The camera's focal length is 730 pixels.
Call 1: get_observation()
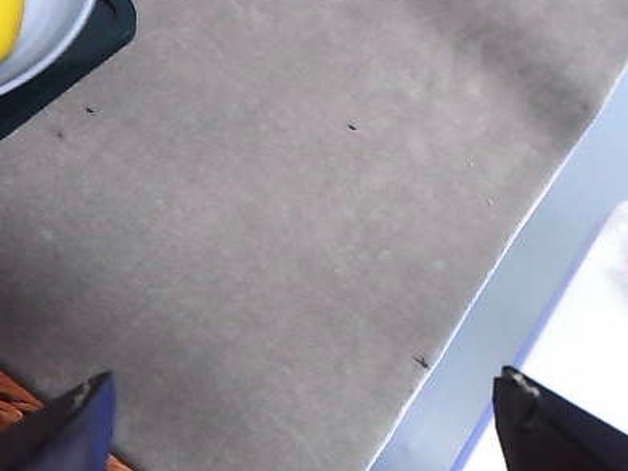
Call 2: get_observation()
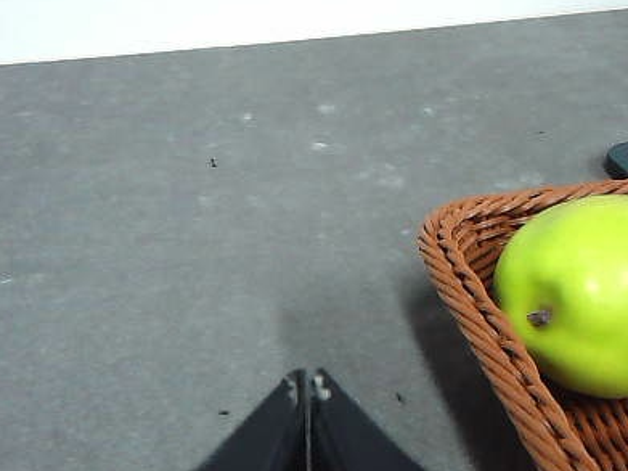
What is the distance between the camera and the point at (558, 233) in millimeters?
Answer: 259 mm
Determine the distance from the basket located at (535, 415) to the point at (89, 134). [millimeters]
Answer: 444 mm
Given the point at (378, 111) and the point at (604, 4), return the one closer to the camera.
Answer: the point at (378, 111)
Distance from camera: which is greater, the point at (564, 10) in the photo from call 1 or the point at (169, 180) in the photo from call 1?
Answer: the point at (564, 10) in the photo from call 1
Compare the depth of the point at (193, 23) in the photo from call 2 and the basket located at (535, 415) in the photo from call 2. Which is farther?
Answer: the point at (193, 23) in the photo from call 2
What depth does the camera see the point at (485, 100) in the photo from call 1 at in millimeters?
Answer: 531 mm
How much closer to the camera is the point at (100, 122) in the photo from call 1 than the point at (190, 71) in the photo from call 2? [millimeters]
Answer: 239 mm
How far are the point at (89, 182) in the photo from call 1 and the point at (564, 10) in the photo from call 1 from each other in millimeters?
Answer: 403 mm
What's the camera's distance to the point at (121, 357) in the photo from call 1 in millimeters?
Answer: 382 mm
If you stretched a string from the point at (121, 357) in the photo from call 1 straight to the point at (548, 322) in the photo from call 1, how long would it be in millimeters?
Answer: 256 mm
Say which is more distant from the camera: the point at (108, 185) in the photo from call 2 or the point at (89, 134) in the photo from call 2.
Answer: the point at (89, 134) in the photo from call 2
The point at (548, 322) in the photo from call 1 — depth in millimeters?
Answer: 452 mm
